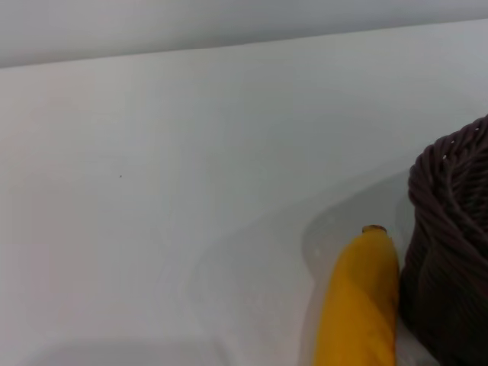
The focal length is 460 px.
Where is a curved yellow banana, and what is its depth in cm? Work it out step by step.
Pixel: (358, 306)
Opposite edges: (325, 294), (398, 298)
Span in the image = √((398 − 325)² + (298 − 294)²) = 73 px
True span ≈ 3.8 cm
Depth = focal length × true span / span in the image = 460 × 3.8 / 73 = 23.9 cm
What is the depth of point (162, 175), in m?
0.320
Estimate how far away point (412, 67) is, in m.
0.442
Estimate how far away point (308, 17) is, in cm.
45.7
